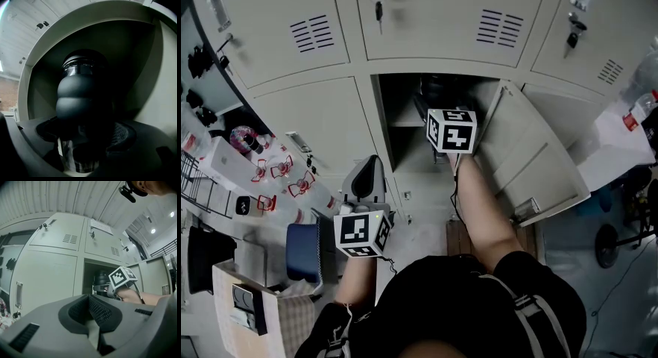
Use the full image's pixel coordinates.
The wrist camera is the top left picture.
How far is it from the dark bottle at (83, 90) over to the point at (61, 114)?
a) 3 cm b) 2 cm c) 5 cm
c
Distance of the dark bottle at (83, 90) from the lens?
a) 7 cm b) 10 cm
a
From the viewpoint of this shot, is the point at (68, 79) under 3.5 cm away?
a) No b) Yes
a
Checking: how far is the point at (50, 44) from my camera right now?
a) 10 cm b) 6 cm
b
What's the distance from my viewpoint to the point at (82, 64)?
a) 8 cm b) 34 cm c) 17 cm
a
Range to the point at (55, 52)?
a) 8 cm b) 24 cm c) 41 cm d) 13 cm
a
